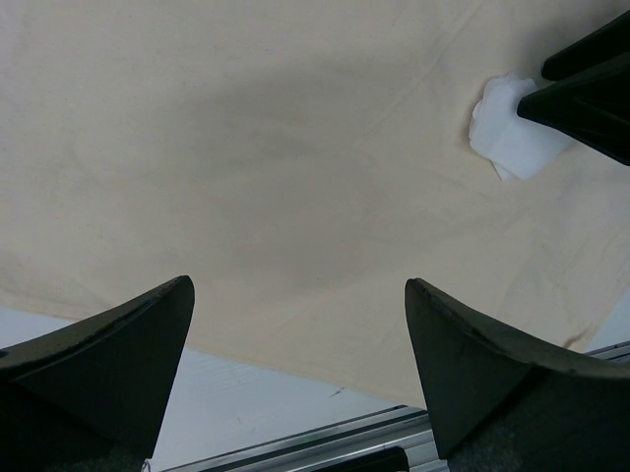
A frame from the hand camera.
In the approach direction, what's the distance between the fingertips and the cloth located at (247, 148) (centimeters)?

13.3 cm.

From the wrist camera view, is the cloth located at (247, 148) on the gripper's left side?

Yes.

